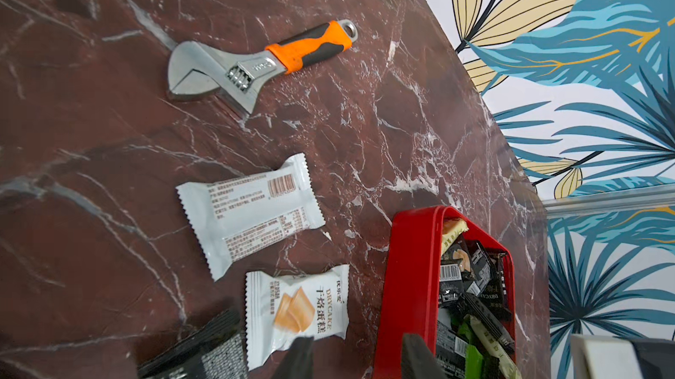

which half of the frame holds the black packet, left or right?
Left.
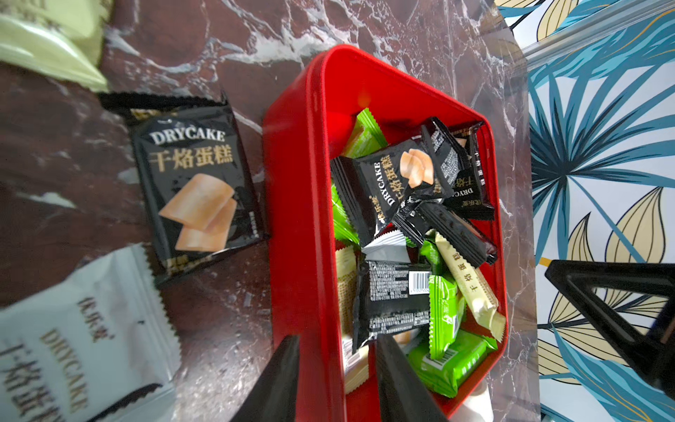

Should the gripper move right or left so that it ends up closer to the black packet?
Left.
